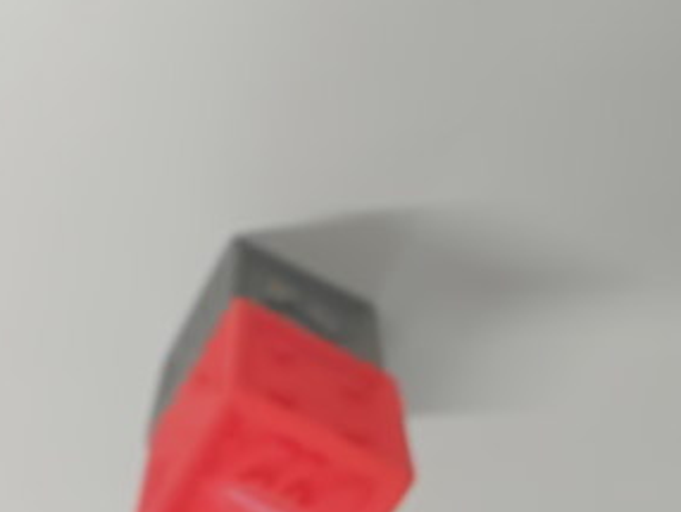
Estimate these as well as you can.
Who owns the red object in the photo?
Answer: Can't tell from the photo
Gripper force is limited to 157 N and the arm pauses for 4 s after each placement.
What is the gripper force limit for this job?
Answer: 157 N
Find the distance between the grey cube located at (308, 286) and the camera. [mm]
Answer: 392
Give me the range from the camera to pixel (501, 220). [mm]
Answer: 396
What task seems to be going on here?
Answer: A red block seems to be being stacked on or lifted off a grey one.
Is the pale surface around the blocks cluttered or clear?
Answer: Clear
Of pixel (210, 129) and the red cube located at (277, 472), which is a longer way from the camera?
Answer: pixel (210, 129)
